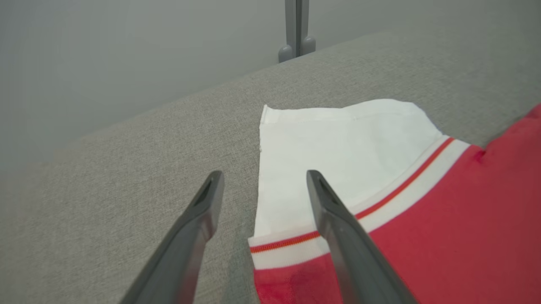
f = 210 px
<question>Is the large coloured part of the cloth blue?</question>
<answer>No, the large coloured part of the cloth is red.</answer>
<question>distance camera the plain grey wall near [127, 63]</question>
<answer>0.412 meters</answer>
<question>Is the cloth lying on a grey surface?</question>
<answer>Yes, it is.</answer>
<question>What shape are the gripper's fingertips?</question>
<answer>Narrow and tapered</answer>
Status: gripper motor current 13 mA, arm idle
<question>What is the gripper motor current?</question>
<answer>13 mA</answer>
